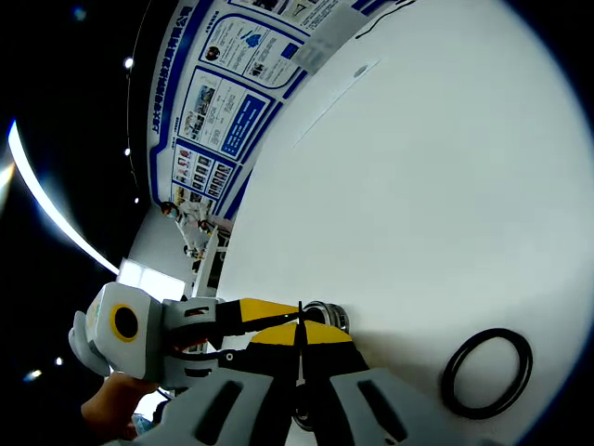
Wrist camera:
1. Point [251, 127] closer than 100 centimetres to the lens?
No
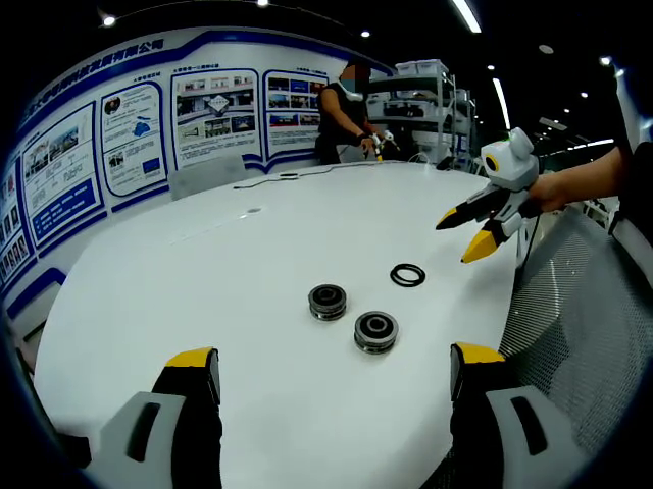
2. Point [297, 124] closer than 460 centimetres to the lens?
Yes
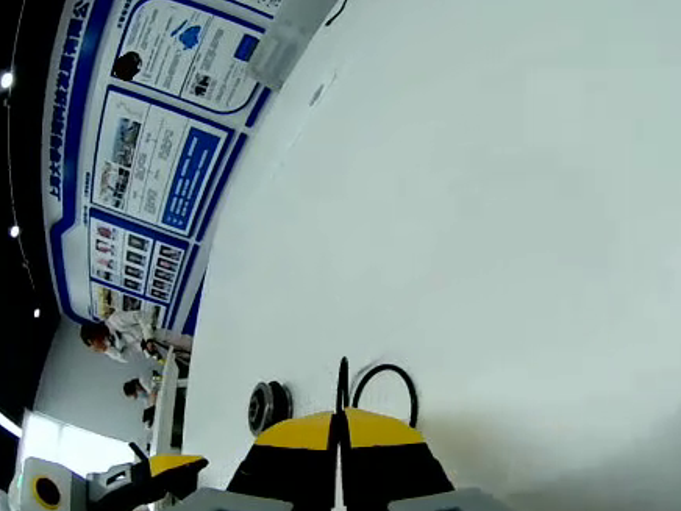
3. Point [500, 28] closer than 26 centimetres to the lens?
Yes
